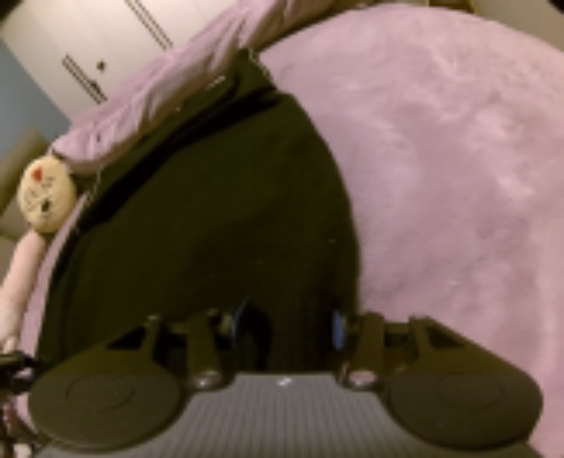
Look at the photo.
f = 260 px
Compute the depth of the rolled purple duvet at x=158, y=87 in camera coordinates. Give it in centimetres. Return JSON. {"result_cm": 55.1}
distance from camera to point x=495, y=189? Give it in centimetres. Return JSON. {"result_cm": 11.4}
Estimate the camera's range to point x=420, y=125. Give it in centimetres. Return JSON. {"result_cm": 16.5}
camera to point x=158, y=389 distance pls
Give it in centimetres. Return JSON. {"result_cm": 4.8}
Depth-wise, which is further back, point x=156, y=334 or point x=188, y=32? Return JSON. {"result": "point x=188, y=32"}
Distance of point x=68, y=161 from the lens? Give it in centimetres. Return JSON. {"result_cm": 62.5}
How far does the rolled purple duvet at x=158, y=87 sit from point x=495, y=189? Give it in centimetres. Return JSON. {"result_cm": 72.9}
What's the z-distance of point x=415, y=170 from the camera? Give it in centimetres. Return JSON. {"result_cm": 14.7}
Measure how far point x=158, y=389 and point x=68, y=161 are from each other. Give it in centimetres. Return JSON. {"result_cm": 95.2}
